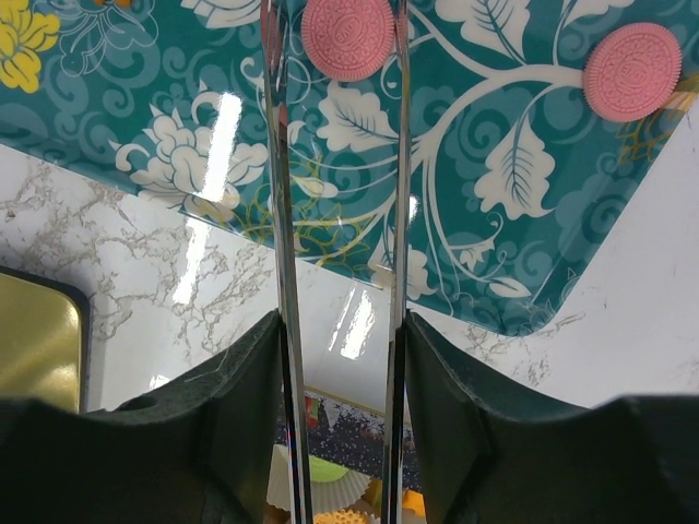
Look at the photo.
- Give the vector from the gripper fingertips to the pink cookie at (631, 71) in millimetres, in the camera frame with x right, y down, z forward.
= (140, -114, 57)
